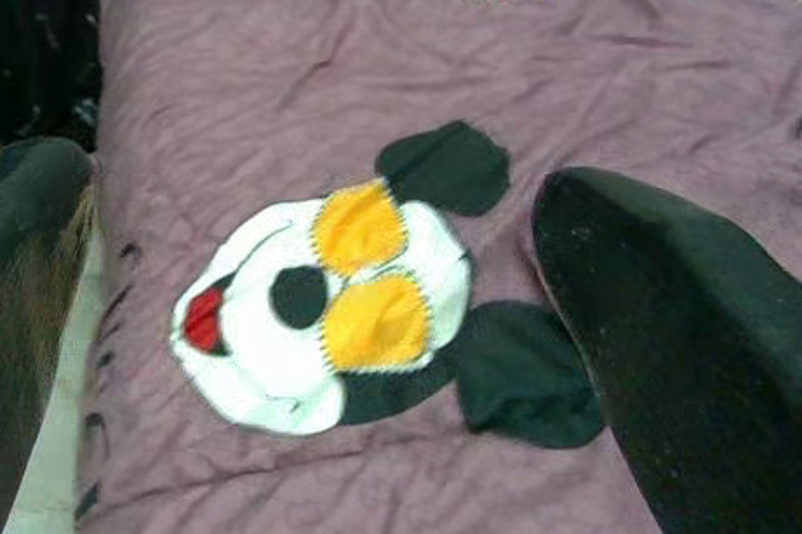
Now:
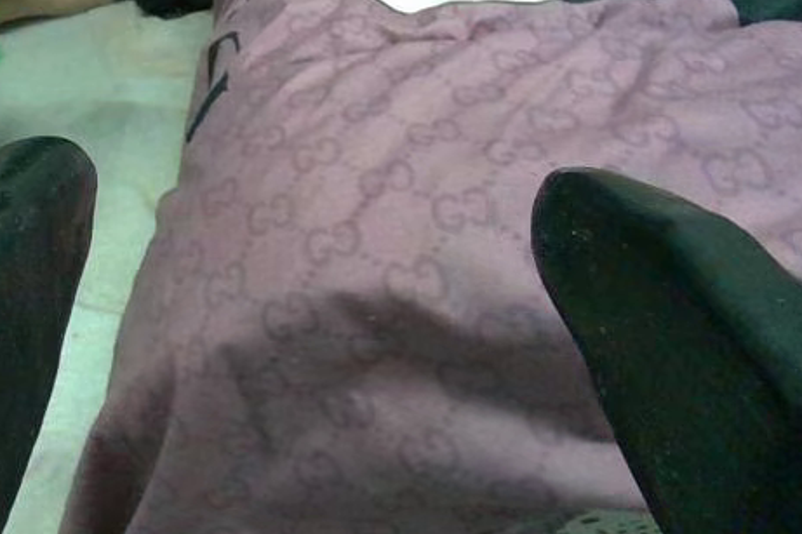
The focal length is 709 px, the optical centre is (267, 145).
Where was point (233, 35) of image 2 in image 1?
[102, 423]
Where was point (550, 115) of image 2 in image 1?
out of view
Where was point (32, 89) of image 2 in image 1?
out of view
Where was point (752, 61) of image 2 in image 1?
[458, 507]
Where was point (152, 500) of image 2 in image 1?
out of view
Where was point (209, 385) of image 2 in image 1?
out of view
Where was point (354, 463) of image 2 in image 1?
out of view
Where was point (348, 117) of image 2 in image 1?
out of view
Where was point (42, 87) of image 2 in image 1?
out of view
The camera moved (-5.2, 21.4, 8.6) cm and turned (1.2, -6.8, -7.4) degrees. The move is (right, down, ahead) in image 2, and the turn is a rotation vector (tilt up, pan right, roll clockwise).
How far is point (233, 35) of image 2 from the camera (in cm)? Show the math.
Match in image 1: (102, 423)
Lens distortion: small
Without the rotation = (102, 423) rotated by (-1.2, 6.8, 7.4) degrees = (153, 416)
Disparity in y = 416 - 35 = 381 px
Pixels from centre = 416 - 145 = 271 px
Depth = (focal length · move down - pixels from centre · move ahead) / disparity = (709 · 21.4 - 271 · 8.6) / 381 = (15172.6 - 2330.6) / 381 = 12842 / 381 = 33.7 cm
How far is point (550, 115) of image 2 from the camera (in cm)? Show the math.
Match in image 1: out of view, so can't triangulate
Depth by eye ≈ 21.4 cm
